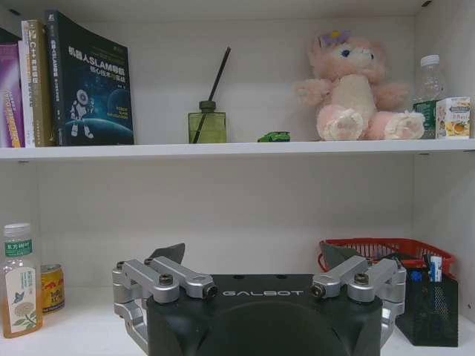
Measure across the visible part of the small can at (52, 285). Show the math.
Physical span ≈ 9.5 cm
Opposite edges: (52, 265), (53, 311)
Span in pixels = √((53 − 52)² + (311 − 265)²) = 46 px
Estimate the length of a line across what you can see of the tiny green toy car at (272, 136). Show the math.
Physical span ≈ 5.0 cm
Opposite edges: (263, 136), (289, 136)
Span in pixels = 289 − 263 = 26 px
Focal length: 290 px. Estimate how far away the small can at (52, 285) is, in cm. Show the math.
Depth = focal length × physical span ÷ span in pixels = 290 × 9.5 ÷ 46 = 59.9 cm
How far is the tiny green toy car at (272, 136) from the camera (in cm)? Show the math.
Depth = focal length × physical span ÷ span in pixels = 290 × 5.0 ÷ 26 = 55.8 cm
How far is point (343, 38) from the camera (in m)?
0.641
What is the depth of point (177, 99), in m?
0.722
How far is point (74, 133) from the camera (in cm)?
56.0
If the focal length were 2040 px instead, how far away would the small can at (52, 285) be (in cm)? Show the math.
Depth = focal length × physical span ÷ span in pixels = 2040 × 9.5 ÷ 46 = 421.3 cm
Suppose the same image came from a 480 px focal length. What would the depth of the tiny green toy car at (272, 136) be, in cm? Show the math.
Depth = focal length × physical span ÷ span in pixels = 480 × 5.0 ÷ 26 = 92.3 cm
